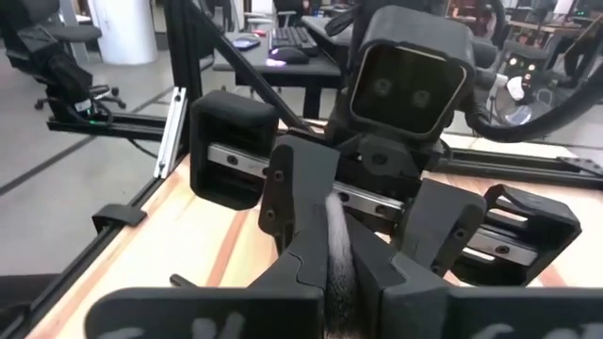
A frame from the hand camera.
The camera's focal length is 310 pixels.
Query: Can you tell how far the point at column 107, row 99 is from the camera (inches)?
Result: About 109.2 inches
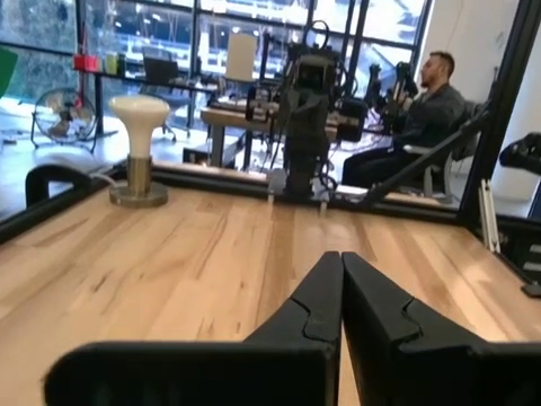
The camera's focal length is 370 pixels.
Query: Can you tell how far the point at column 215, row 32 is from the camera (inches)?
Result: About 165.1 inches
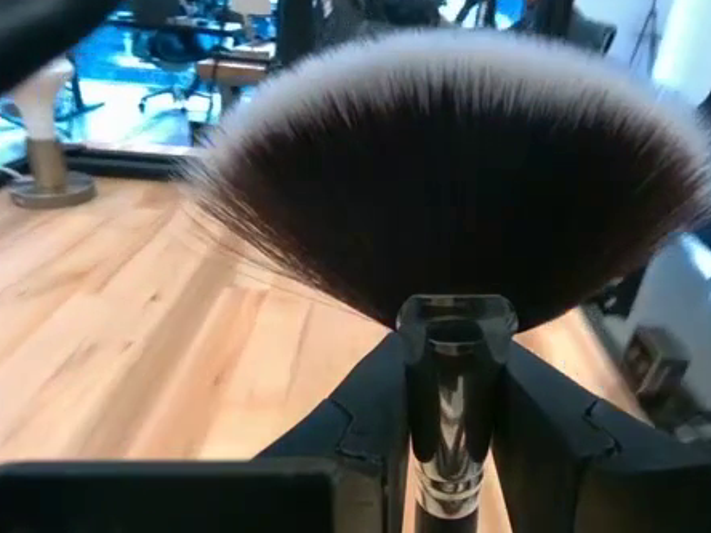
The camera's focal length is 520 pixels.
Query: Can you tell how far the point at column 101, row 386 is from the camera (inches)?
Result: About 15.8 inches
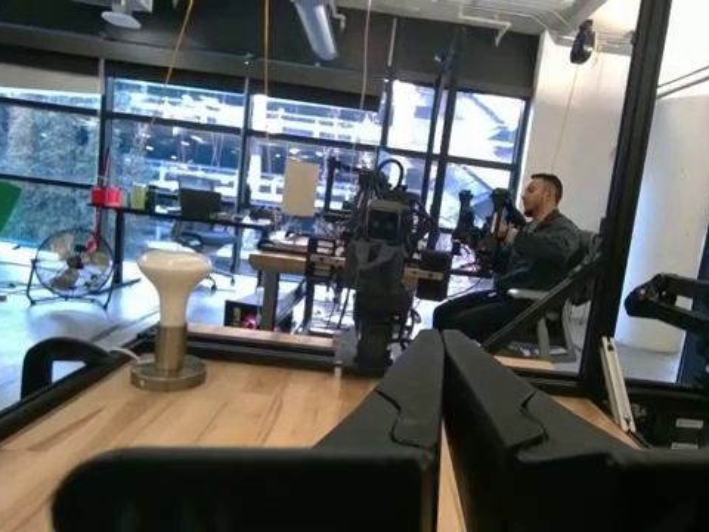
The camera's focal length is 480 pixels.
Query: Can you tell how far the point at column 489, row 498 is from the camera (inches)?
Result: About 2.7 inches
